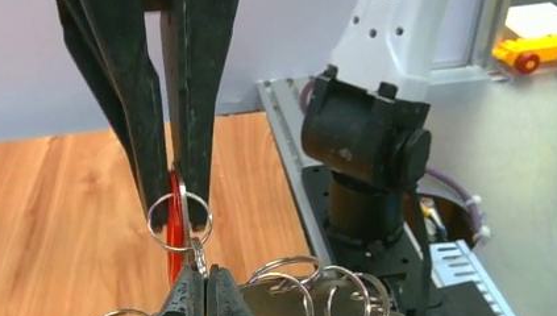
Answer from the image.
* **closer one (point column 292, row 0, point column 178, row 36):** point column 178, row 36
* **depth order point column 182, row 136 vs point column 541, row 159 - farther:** point column 541, row 159
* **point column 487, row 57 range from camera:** 0.787 m
